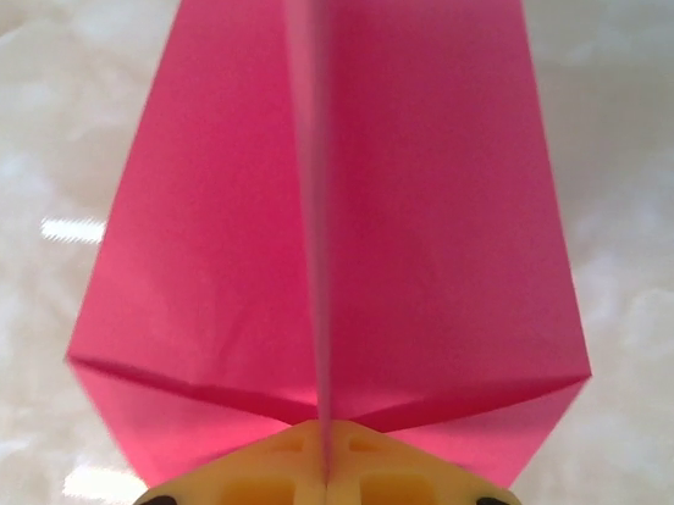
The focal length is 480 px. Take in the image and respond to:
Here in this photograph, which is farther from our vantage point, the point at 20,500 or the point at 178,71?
the point at 20,500

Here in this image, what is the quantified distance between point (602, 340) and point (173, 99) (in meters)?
0.15

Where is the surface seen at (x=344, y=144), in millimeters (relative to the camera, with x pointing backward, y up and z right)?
(-136, 30, 2)

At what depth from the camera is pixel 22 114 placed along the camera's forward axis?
146 millimetres

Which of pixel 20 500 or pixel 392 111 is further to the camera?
pixel 20 500

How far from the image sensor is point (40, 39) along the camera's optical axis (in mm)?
144

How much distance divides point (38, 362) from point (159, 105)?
94 millimetres

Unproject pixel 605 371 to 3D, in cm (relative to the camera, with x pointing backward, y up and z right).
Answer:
(-14.8, -3.7, 8.3)

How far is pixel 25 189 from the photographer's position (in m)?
0.15

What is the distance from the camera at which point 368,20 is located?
0.446ft

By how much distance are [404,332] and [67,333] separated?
0.11m

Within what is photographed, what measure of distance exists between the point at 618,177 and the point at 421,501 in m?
0.12

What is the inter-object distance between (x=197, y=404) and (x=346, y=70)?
0.10 m

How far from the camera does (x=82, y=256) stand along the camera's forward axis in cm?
15.0

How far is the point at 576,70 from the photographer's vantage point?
0.14m

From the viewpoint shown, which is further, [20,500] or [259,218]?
[20,500]

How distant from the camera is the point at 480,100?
0.452 ft

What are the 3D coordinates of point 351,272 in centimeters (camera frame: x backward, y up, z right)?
(-13.5, -0.6, 0.4)

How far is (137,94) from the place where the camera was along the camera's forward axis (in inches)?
5.68

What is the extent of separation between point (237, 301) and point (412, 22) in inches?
3.66

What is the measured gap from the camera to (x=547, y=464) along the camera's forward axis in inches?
5.97
